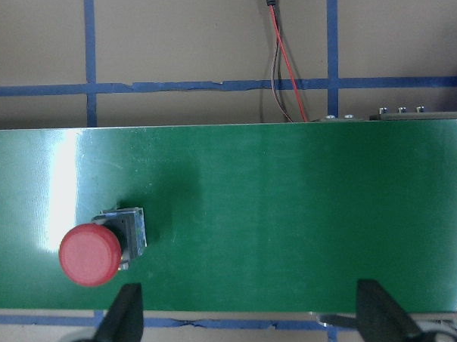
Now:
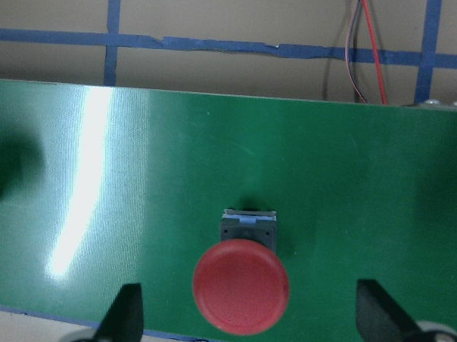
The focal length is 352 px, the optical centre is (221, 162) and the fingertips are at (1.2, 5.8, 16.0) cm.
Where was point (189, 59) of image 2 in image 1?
[154, 98]
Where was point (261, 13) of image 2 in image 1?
[206, 58]
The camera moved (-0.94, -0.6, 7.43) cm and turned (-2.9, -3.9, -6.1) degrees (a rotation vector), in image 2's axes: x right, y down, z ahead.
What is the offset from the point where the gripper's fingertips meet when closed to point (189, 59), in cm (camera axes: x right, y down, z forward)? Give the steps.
Same point in image 1: (154, 98)
Lens distortion: small
Corrected for the turn = (154, 98) rotated by (2.9, 3.9, 6.1) degrees = (186, 75)
Disparity in y = 75 - 59 = 16 px
Pixels from centre = 75 - 162 = -87 px
Depth = (focal length * move down - pixels from centre * move ahead) / disparity = (352 * (-0.6) - (-87) * 7.43) / 16 = (-211.2 - (-646.41)) / 16 = 435.21 / 16 = 27.2 cm
Right of the camera = (x - centre x) * depth / focal length = (189 - 221) * 27.2 / 352 = -2.5 cm
Down from the camera = (y - centre y) * depth / focal length = (59 - 162) * 27.2 / 352 = -8.0 cm
Offset = (right, down, depth) - fingertips = (-2.5, -8.0, 27.2) - (1.2, 5.8, 16.0) = (-3.7, -13.8, 11.2) cm
Is that point where the fingertips would close? no
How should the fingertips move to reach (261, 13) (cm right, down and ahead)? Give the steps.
Same point in image 1: (206, 58)
Lens distortion: small
Corrected for the turn = (206, 58) rotated by (2.9, 3.9, 6.1) degrees = (242, 39)
Disparity in y = 39 - 13 = 26 px
Pixels from centre = 39 - 162 = -123 px
Depth = (focal length * move down - pixels from centre * move ahead) / disparity = (352 * (-0.6) - (-123) * 7.43) / 26 = (-211.2 - (-913.89)) / 26 = 702.69 / 26 = 27.0 cm
Right of the camera = (x - centre x) * depth / focal length = (261 - 221) * 27.0 / 352 = 3.1 cm
Down from the camera = (y - centre y) * depth / focal length = (13 - 162) * 27.0 / 352 = -11.4 cm
Offset = (right, down, depth) - fingertips = (3.1, -11.4, 27.0) - (1.2, 5.8, 16.0) = (1.9, -17.2, 11.0) cm
Is that point where the fingertips would close? no
